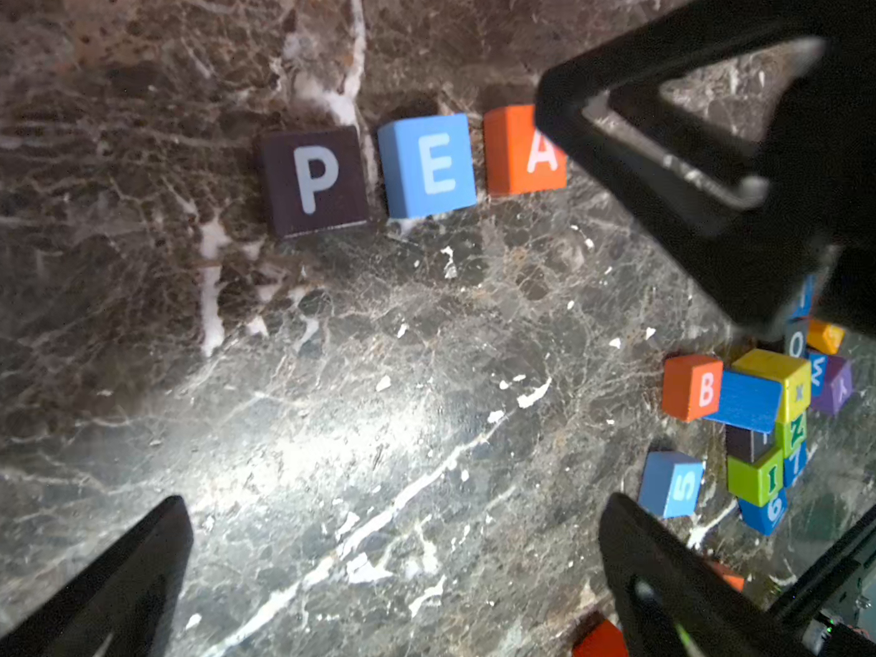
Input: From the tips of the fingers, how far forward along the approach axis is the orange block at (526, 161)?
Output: 4.0 inches along the approach axis.
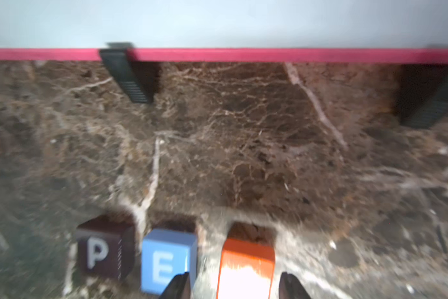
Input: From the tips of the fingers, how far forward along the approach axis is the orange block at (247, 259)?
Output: 0.8 inches along the approach axis.
